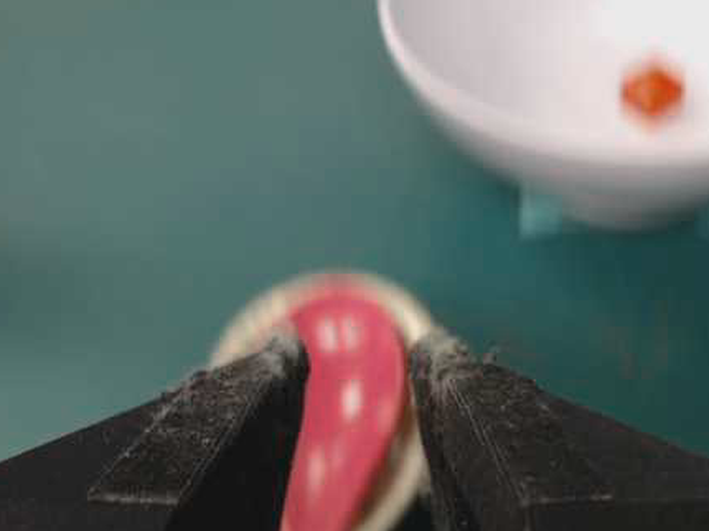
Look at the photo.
Which one is less deep in the scene, the bowl at (x=510, y=4) or the spoon at (x=337, y=401)? The spoon.
Is the spot at pixel (x=427, y=314) less than 6 inches out from the lens? Nope.
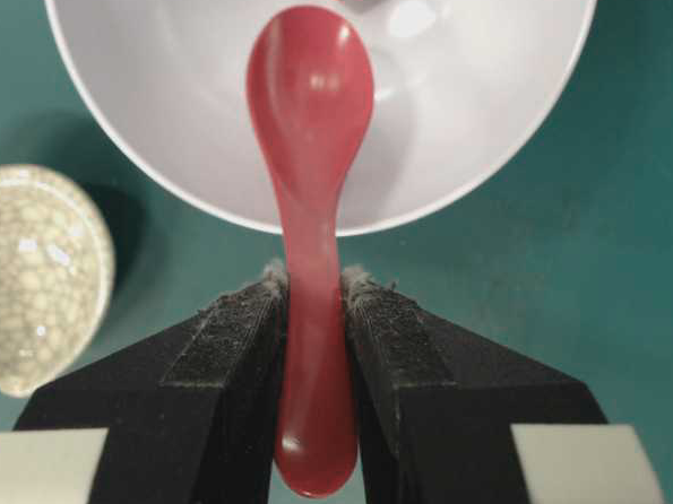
Which one is less deep in the scene, the bowl at (x=485, y=140) or the spoon at (x=310, y=120)? The spoon.
Is the spot at pixel (x=267, y=127) less than 20 inches out from the lens? Yep.
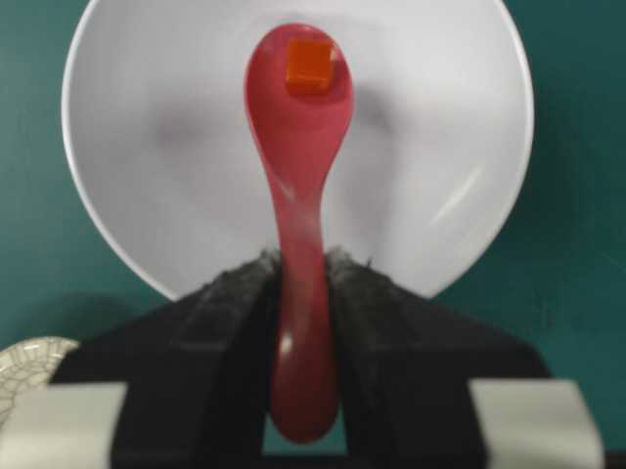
Which one is less deep in the scene, the spot at pixel (x=586, y=78) or the pink spoon at (x=298, y=156)? The pink spoon at (x=298, y=156).
Is the spot at pixel (x=559, y=110) less than 7 inches out from the lens? Nope.
